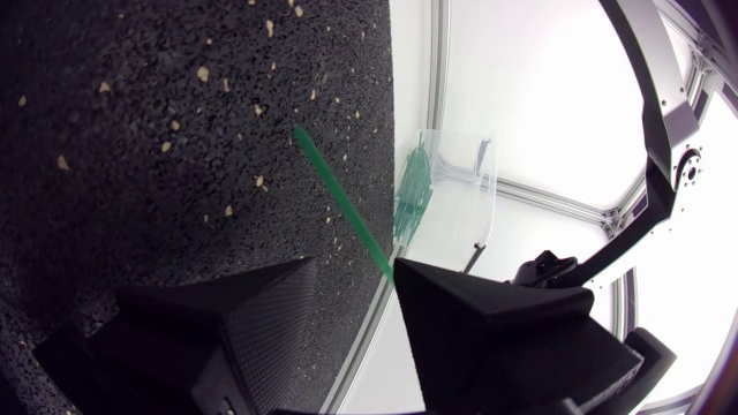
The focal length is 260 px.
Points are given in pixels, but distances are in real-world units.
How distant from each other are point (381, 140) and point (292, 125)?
16.0 cm

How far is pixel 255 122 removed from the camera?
0.338ft

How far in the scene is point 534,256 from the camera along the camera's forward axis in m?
0.622

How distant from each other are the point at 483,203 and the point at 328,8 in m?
0.376

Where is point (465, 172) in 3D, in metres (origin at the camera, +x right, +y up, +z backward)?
(0.199, 0.041, -0.460)

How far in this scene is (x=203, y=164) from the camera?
8.3 centimetres

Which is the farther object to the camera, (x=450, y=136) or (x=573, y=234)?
(x=573, y=234)

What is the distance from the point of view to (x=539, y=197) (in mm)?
703

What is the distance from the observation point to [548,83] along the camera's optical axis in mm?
474

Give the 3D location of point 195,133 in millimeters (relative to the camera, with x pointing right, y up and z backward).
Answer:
(-56, 21, -76)

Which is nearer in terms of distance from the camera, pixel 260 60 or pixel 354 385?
pixel 260 60

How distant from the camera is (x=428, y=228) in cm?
45.7

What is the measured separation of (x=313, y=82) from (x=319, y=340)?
10.07 inches

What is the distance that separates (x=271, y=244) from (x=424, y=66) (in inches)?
19.19

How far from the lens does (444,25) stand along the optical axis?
47.0 centimetres

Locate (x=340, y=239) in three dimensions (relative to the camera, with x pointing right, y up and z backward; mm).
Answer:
(-16, -41, -238)

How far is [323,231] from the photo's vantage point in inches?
7.77

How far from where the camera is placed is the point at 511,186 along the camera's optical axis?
29.15 inches

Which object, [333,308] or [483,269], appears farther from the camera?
[483,269]

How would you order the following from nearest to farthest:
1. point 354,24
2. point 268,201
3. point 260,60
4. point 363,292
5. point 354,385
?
point 260,60
point 268,201
point 354,24
point 363,292
point 354,385

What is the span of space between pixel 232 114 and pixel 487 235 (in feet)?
1.260

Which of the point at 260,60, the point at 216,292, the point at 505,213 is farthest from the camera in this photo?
the point at 505,213
